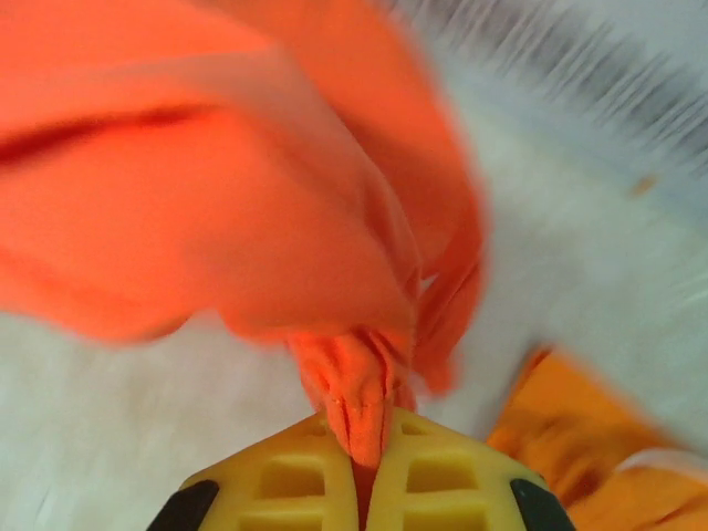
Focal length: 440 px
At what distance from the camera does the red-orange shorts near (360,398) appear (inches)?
about 2.9 in

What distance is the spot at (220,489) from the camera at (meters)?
about 0.061 m

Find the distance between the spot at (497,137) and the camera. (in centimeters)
about 46.1 cm

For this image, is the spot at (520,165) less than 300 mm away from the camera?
no

